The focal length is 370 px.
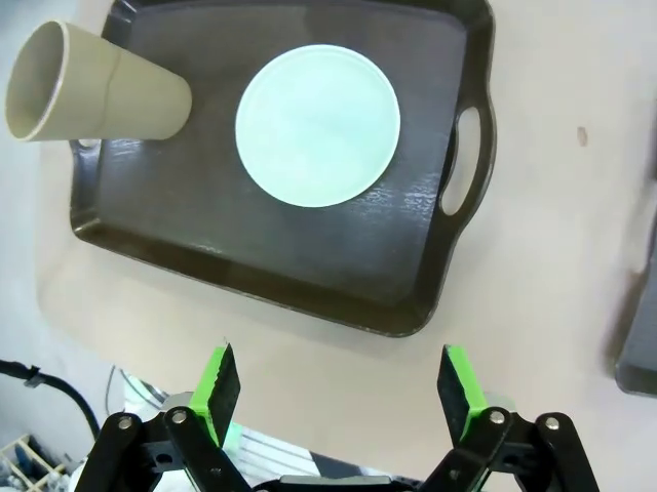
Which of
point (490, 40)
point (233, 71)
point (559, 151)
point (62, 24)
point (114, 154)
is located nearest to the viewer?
point (62, 24)

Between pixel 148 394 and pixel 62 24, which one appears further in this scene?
pixel 148 394

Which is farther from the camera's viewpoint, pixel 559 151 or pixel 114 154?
pixel 114 154

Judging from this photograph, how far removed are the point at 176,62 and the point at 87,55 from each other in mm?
161

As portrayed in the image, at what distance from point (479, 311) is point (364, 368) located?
0.11 m

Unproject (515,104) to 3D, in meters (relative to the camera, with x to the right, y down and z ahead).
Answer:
(0.146, -0.121, 0.258)

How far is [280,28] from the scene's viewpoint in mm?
286

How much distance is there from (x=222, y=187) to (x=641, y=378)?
43.2 centimetres

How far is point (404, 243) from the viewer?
0.29 metres

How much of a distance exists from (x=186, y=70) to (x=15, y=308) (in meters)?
2.37

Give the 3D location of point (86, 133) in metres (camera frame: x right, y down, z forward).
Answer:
(-0.176, -0.086, 0.216)

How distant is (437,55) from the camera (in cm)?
26.3

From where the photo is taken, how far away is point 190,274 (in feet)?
1.04

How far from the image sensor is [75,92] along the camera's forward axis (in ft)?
0.57

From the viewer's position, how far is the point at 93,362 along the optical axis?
5.043ft

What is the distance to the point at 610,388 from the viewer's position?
0.27 m

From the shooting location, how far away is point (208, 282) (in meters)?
0.31

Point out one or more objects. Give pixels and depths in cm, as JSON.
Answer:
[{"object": "mint bowl", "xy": [317, 126], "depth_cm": 24.7}]
